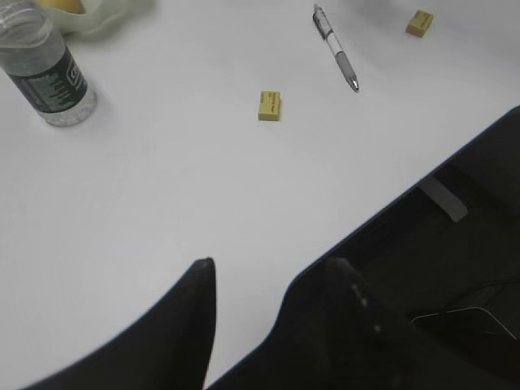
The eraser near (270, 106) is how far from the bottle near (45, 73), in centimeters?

21.2 cm.

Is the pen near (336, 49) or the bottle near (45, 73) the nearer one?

The bottle.

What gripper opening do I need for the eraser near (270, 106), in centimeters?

2.2 cm.

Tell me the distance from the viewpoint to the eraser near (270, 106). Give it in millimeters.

417 mm.

